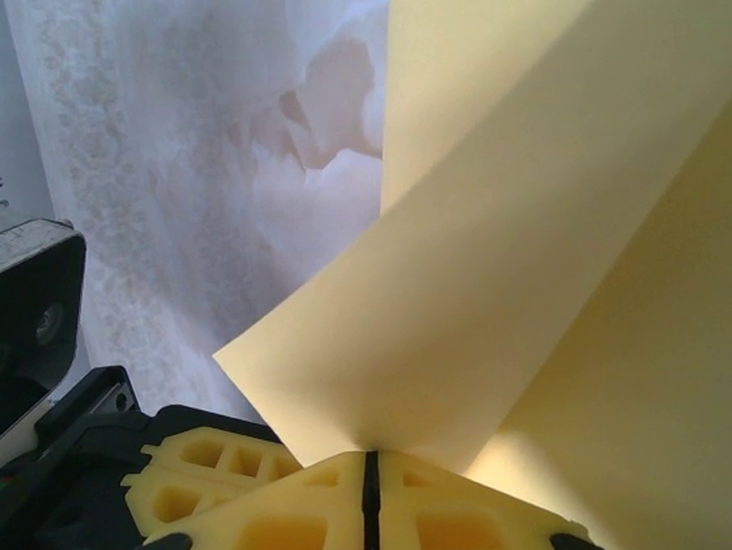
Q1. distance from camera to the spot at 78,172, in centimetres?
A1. Around 38.5cm.

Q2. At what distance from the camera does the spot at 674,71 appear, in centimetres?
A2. Around 6.4cm.

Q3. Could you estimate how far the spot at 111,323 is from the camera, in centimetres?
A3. Around 41.7cm.

